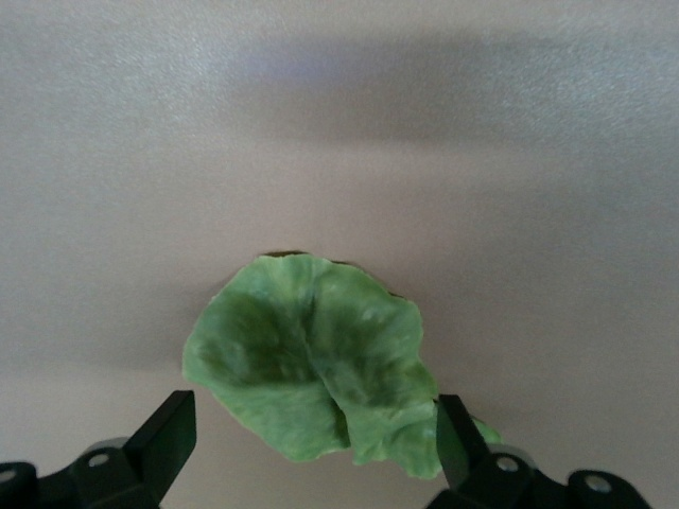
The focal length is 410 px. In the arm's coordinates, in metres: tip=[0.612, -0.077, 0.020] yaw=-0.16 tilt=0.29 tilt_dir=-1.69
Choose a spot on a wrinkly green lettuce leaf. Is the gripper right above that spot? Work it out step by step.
Wrinkly green lettuce leaf: at (302, 347)
Where the gripper would land: (318, 396)
Offset right in the picture: about -0.005 m
Offset up in the picture: about 0.026 m
Picture right, in the arm's axes = (cos(yaw), sin(yaw)) = (cos(-0.16), sin(-0.16)) = (0.987, -0.159)
Picture up, in the arm's axes = (-sin(yaw), cos(yaw)) = (0.159, 0.987)
Move = offset right * picture right + offset up * picture up = -0.005 * (0.987, -0.159) + 0.026 * (0.159, 0.987) = (-0.001, 0.026) m
New position = tip + move = (0.612, -0.077) + (-0.001, 0.026) = (0.611, -0.051) m
Distance to move = sqrt((-0.001)^2 + 0.026^2) = 0.026 m
Lined up (within 0.02 m)? 0.026 >= 0.02, so no
